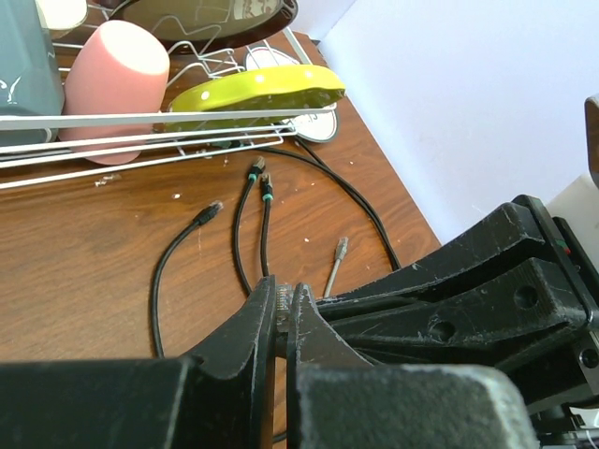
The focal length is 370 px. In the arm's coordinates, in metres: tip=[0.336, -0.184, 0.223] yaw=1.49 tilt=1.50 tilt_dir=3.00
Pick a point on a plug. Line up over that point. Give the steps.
Plug: pixel (281, 304)
Where the gripper would land: (128, 387)
Offset right in the image: about -0.011 m (as if seen from straight overhead; perspective puts the point's pixel right of the landing spot)
Offset up in the image: about -0.015 m (as if seen from straight overhead; perspective puts the point's pixel above the landing spot)
Image right, in the arm's axes = (cos(yaw), sin(yaw)) = (cos(1.49), sin(1.49)) = (0.081, 0.997)
Image up, in the arm's axes = (-sin(yaw), cos(yaw)) = (-0.997, 0.081)
Move = offset right * image right + offset up * image up = -0.011 * (0.081, 0.997) + (-0.015) * (-0.997, 0.081) = (0.014, -0.012) m
Goal = tip + move = (0.336, -0.184) + (0.014, -0.012) = (0.350, -0.196) m
Length of the move = sqrt(0.014^2 + (-0.012)^2) = 0.018 m
Already lined up (within 0.02 m)? 0.018 < 0.02, so yes
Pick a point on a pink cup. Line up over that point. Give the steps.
Pink cup: pixel (112, 84)
Where the gripper would land: (128, 387)
Offset right in the image: about -0.095 m
Offset up in the image: about 0.182 m
Image right, in the arm's axes = (cos(yaw), sin(yaw)) = (cos(1.49), sin(1.49)) = (0.081, 0.997)
Image up, in the arm's axes = (-sin(yaw), cos(yaw)) = (-0.997, 0.081)
Move = offset right * image right + offset up * image up = -0.095 * (0.081, 0.997) + 0.182 * (-0.997, 0.081) = (-0.189, -0.080) m
Goal = tip + move = (0.336, -0.184) + (-0.189, -0.080) = (0.147, -0.264) m
Length of the move = sqrt((-0.189)^2 + (-0.080)^2) = 0.205 m
Already lined up (within 0.02 m)? 0.205 >= 0.02, so no
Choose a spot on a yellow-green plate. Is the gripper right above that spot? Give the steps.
Yellow-green plate: pixel (253, 89)
Where the gripper would land: (128, 387)
Offset right in the image: about -0.003 m
Offset up in the image: about 0.200 m
Image right, in the arm's axes = (cos(yaw), sin(yaw)) = (cos(1.49), sin(1.49)) = (0.081, 0.997)
Image up, in the arm's axes = (-sin(yaw), cos(yaw)) = (-0.997, 0.081)
Move = offset right * image right + offset up * image up = -0.003 * (0.081, 0.997) + 0.200 * (-0.997, 0.081) = (-0.200, 0.013) m
Goal = tip + move = (0.336, -0.184) + (-0.200, 0.013) = (0.136, -0.171) m
Length of the move = sqrt((-0.200)^2 + 0.013^2) = 0.200 m
Lined up (within 0.02 m)? 0.200 >= 0.02, so no
